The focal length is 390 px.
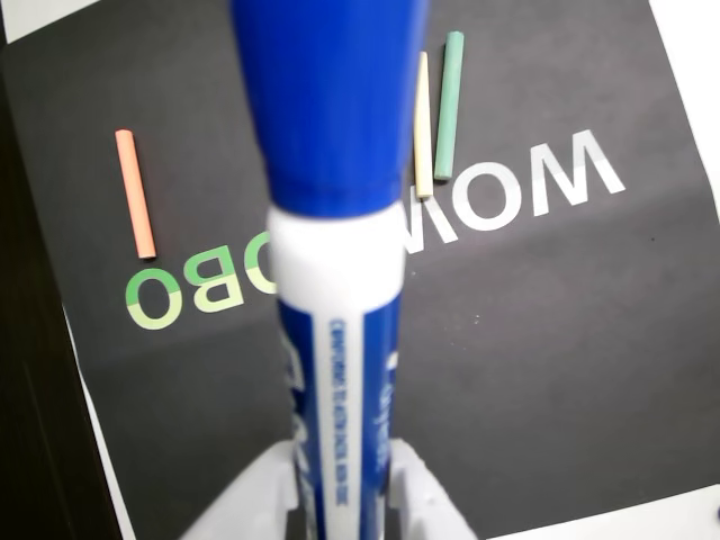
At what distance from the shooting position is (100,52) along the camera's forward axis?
253 millimetres

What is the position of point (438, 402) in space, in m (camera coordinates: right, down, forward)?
(0.049, 0.076, 0.237)

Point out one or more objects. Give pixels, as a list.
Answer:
- blue marker (335, 338)

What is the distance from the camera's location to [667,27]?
0.708 feet

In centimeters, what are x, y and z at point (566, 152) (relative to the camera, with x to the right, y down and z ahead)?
(11.9, -7.1, 22.4)

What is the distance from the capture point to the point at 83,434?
0.985 m

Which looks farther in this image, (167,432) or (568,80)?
(167,432)

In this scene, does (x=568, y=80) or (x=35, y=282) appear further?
(x=35, y=282)

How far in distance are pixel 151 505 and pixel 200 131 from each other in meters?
0.247

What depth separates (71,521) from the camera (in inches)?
39.61

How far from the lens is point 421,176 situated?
0.740 feet

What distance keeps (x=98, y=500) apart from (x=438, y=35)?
1267mm

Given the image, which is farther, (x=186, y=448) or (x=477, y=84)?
(x=186, y=448)

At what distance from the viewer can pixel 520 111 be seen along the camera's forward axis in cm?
22.6

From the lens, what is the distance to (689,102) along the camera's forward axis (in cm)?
21.6

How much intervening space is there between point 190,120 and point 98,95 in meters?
0.066

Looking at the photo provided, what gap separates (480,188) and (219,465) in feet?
0.780

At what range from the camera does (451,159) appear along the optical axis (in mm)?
223
